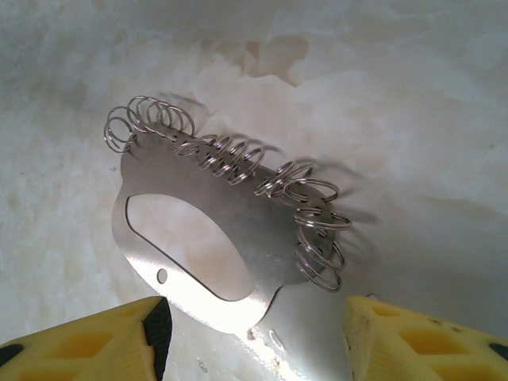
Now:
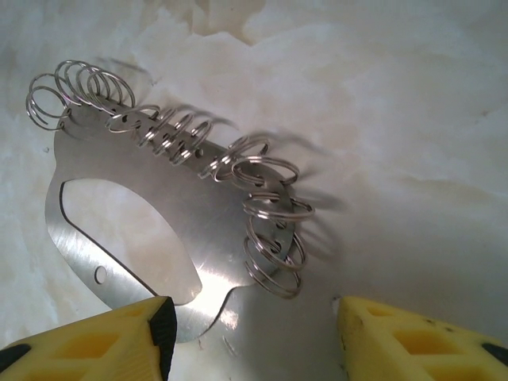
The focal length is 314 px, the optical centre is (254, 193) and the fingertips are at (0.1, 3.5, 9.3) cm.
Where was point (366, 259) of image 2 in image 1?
[395, 263]
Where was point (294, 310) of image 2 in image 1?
[337, 302]
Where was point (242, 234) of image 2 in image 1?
[292, 240]
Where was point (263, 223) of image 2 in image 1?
[309, 232]
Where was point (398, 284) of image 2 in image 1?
[422, 284]
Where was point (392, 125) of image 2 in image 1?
[415, 155]
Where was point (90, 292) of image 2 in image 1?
[152, 291]
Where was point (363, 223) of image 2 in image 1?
[392, 233]
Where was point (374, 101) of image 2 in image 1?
[400, 135]
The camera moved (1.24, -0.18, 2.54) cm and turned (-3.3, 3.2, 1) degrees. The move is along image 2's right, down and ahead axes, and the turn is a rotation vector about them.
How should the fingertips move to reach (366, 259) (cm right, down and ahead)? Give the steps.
Match in image 1: (395, 263)
Lens distortion: small
Without the rotation = (395, 263) rotated by (3.3, -3.2, -1) degrees = (374, 241)
Parallax in y = 241 - 259 = -18 px
Pixels from centre = 241 - 193 = 48 px
Depth = (focal length · move down - pixels from centre · move ahead) / parallax = (314 · (-0.18) - 48 · 2.54) / (-18) = (-56.52 - 121.92) / (-18) = -178.44 / (-18) = 9.9 cm
Right of the camera = (x - centre x) · depth / focal length = (366 - 254) · 9.9 / 314 = 3.5 cm
Down from the camera = (y - centre y) · depth / focal length = (259 - 193) · 9.9 / 314 = 2.1 cm
Offset = (right, down, depth) - fingertips = (3.5, 2.1, 9.9) - (0.1, 3.5, 9.3) = (3.4, -1.4, 0.6) cm
Is that point where the fingertips would close? maybe
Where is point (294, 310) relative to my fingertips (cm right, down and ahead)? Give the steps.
Match in image 1: (337, 302)
Lens distortion: small
Without the rotation = (337, 302) rotated by (3.3, -3.2, -1) degrees = (319, 280)
Parallax in y = 280 - 310 = -30 px
Pixels from centre = 280 - 193 = 87 px
Depth = (focal length · move down - pixels from centre · move ahead) / parallax = (314 · (-0.18) - 87 · 2.54) / (-30) = (-56.52 - 220.98) / (-30) = -277.5 / (-30) = 9.2 cm
Right of the camera = (x - centre x) · depth / focal length = (294 - 254) · 9.2 / 314 = 1.2 cm
Down from the camera = (y - centre y) · depth / focal length = (310 - 193) · 9.2 / 314 = 3.4 cm
Offset = (right, down, depth) - fingertips = (1.2, 3.4, 9.2) - (0.1, 3.5, 9.3) = (1.1, -0.1, -0.1) cm
Is that point where the fingertips would close? yes
